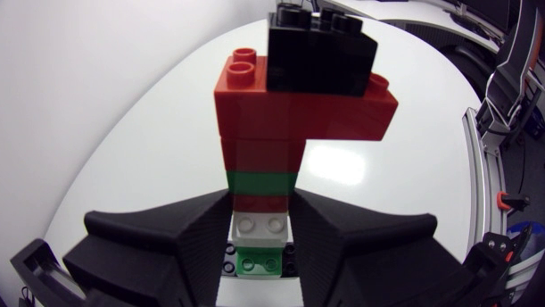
Question: Along the viewing direction, how far away is the point at column 127, row 94, in inches? Format: JSON
Answer: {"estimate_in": 19.6}

Question: In this picture, how far from the camera is the white brick @ column 260, row 227, in inches? Format: JSON
Answer: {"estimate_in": 4.2}

Question: camera to the black brick @ column 323, row 51 distance pls
Measure in inches. Format: JSON
Answer: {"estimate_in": 1.8}

Question: If you measured straight from the green brick @ column 260, row 261 to the black brick @ column 323, row 51 with a ruler, what would you get, in inches? Format: JSON
Answer: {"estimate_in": 4.9}

